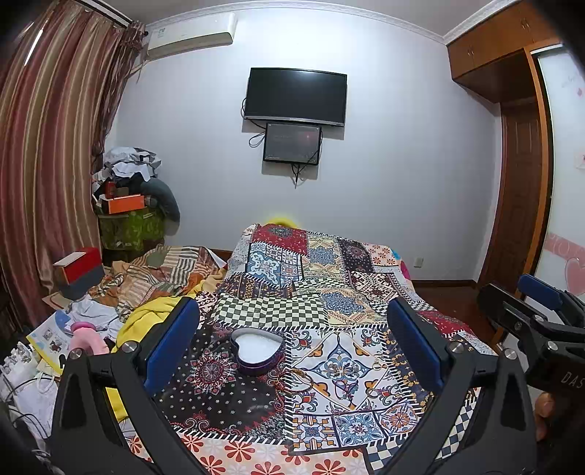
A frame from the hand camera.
1. I want to know how far the spot at column 151, row 213 is from the spot at column 242, row 90. Measure in metres.
About 1.19 m
2. At which pixel can you see the patchwork quilt, and how far away, in metres?
column 329, row 292, 0.62 m
3. Find the real distance, not the image one, between the spot at column 330, row 257 and the spot at column 388, row 249. Measure in metres.
About 0.32 m
4. Give the pixel coordinates of a purple heart-shaped box.
column 257, row 351
